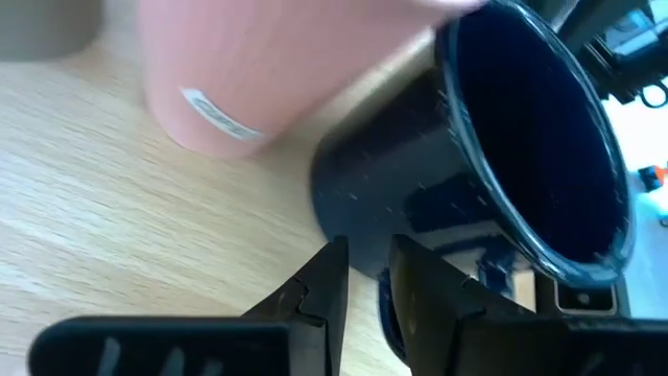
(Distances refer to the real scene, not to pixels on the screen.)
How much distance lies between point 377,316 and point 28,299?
126 mm

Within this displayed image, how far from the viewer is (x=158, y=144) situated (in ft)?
0.416

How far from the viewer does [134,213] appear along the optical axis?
0.116 meters

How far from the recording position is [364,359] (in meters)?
0.146

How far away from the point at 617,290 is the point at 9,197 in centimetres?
36.5

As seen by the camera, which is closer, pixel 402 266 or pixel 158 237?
pixel 402 266

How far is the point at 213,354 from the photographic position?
0.035 meters

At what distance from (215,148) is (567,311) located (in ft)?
0.989

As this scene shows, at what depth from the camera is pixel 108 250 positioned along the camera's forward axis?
0.110 metres

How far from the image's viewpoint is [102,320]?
3.7 cm

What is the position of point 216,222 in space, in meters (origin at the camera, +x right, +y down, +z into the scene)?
(-0.046, 0.012, 0.130)

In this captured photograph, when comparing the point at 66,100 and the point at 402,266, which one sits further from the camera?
the point at 66,100

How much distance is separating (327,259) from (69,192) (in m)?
0.089

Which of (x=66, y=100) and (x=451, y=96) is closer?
(x=451, y=96)

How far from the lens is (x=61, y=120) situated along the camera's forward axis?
0.113m

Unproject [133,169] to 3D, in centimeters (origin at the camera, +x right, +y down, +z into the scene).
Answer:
(-7.3, -0.8, 12.0)

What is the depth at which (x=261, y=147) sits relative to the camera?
13.7 centimetres

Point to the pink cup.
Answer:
(240, 72)
